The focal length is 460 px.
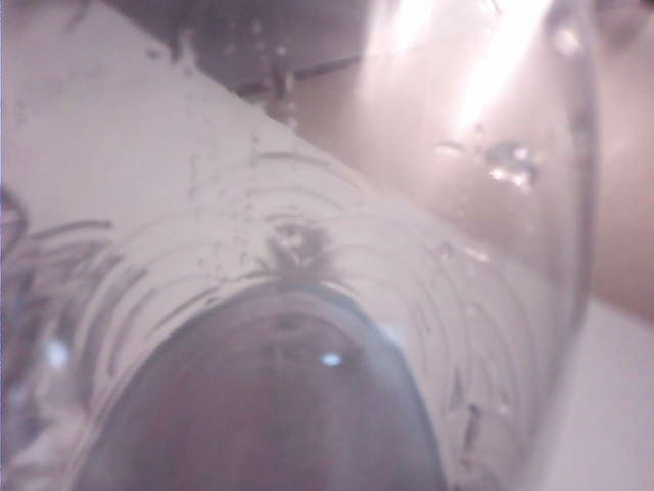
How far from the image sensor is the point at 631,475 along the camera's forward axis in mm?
251

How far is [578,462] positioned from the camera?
9.72 inches

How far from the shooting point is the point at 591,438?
0.853 feet

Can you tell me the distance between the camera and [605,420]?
0.890ft

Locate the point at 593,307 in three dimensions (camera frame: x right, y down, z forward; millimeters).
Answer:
(189, 46, 339)

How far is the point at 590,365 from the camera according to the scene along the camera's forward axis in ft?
0.98

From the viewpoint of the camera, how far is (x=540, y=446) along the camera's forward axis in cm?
24.8

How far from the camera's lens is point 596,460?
25.1cm

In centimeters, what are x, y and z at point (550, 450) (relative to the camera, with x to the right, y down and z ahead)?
(11.5, 10.9, 24.7)

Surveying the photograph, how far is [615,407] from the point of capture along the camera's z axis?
0.920 feet

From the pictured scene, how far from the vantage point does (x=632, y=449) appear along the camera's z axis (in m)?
0.26
